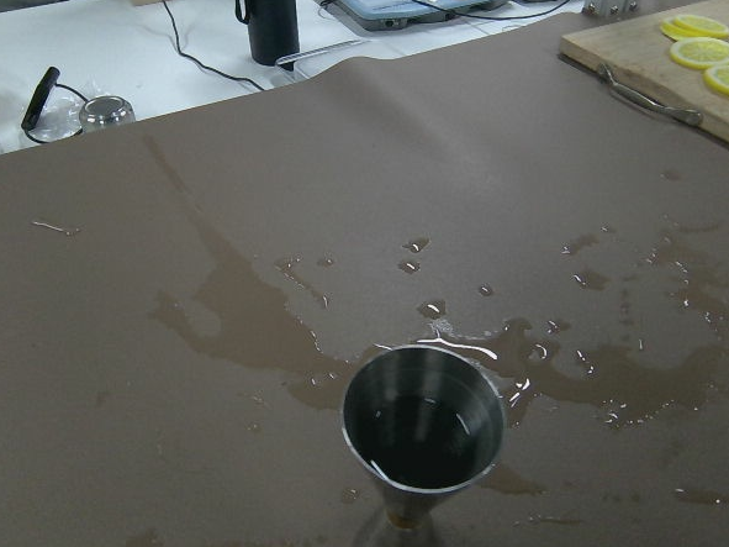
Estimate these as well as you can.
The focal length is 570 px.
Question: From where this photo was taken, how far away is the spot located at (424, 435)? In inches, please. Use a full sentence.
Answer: The distance between the lens and the spot located at (424, 435) is 7.3 inches.

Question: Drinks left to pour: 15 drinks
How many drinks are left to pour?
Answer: There are 15 drinks left to pour.

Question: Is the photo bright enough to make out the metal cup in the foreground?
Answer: Yes, the lighting is bright enough to see the cup clearly.

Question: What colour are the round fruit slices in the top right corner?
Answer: Yellow

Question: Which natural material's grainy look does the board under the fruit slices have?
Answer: Wood

